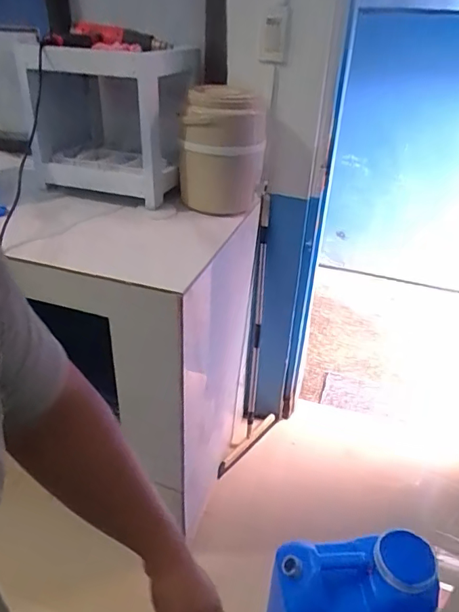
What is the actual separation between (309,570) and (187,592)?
556 millimetres

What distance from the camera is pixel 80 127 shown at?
1.35 metres

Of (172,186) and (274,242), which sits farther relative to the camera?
(274,242)

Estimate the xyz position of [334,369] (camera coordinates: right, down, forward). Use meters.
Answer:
(0.521, 0.315, 2.349)

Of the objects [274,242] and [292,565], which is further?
[274,242]

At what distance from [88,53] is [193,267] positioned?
55.6 cm

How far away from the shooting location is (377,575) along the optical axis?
95.5 cm

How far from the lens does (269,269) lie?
5.316 feet

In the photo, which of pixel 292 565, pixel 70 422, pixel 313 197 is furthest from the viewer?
pixel 313 197

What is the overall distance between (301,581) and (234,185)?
35.87 inches

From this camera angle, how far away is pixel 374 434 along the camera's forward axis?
2.02 m

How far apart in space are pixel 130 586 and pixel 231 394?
2.200 ft

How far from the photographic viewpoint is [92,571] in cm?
135.0

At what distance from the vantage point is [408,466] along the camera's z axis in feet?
6.44

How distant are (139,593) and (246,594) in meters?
0.30

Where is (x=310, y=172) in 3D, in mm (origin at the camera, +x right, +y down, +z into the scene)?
(224, -370, 1303)

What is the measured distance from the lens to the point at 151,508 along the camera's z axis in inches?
18.17

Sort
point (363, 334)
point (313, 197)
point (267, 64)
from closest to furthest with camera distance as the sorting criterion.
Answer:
point (267, 64) → point (313, 197) → point (363, 334)

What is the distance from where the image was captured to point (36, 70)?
1.11 meters

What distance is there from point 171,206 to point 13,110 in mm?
685

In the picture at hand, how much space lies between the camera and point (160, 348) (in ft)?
3.33

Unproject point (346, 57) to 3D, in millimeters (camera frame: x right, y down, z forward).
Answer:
(314, -668, 1267)

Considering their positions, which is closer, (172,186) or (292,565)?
(292,565)
